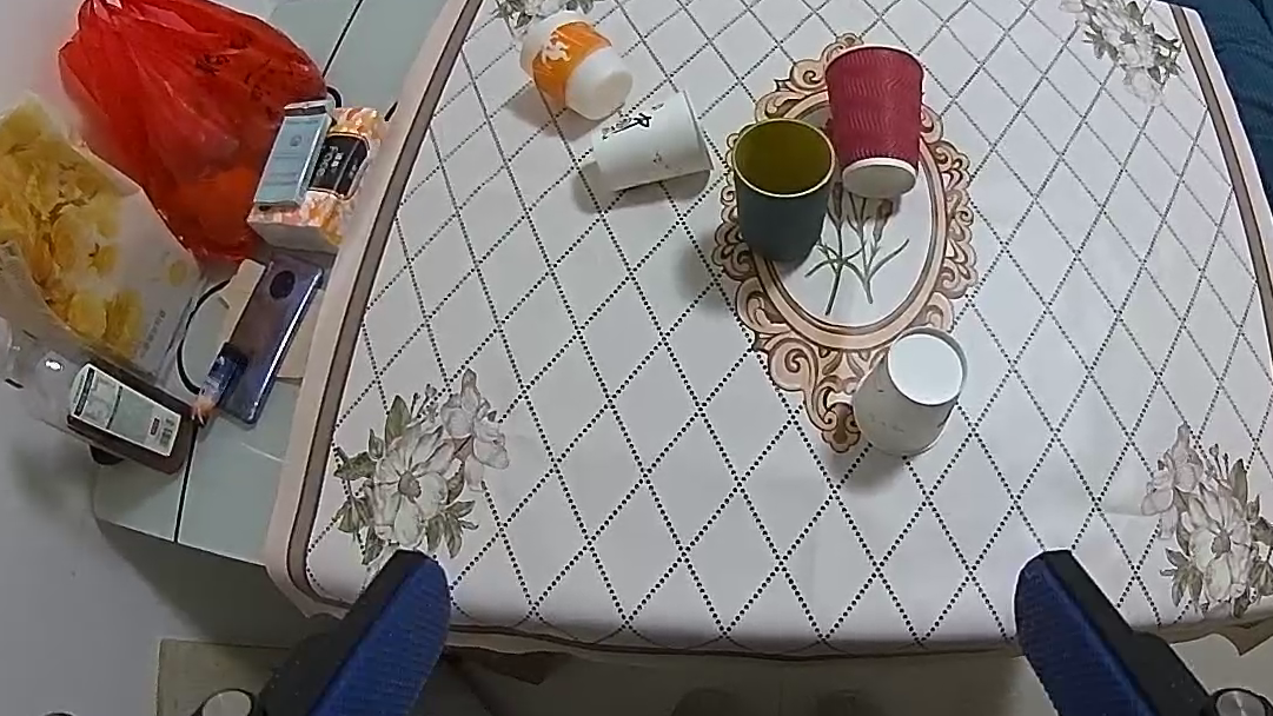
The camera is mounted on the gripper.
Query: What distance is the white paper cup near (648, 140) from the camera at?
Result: 21.6 in or so.
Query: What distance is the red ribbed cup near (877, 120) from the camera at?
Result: 21.3 in or so.
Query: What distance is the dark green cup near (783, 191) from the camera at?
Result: 20.4 in or so.
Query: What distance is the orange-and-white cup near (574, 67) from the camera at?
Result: 22.6 in or so.
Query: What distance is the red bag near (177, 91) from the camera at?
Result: 19.1 in or so.
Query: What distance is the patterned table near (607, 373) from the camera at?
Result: 21.1 in or so.
